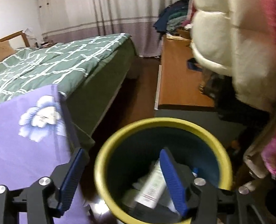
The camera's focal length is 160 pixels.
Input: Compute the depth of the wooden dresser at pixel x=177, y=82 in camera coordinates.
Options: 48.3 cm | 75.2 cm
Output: 75.2 cm
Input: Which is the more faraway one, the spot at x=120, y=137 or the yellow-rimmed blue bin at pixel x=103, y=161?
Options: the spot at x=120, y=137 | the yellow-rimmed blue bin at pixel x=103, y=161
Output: the spot at x=120, y=137
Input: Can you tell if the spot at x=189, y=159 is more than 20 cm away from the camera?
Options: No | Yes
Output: Yes
